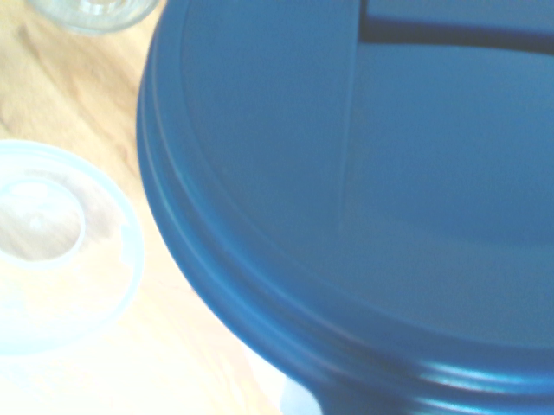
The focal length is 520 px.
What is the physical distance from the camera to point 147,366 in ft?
1.65

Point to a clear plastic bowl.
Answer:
[52,251]

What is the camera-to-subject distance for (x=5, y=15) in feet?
1.31

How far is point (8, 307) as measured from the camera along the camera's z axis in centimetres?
44.5

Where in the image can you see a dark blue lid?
(363, 191)

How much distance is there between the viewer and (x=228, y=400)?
0.54 m
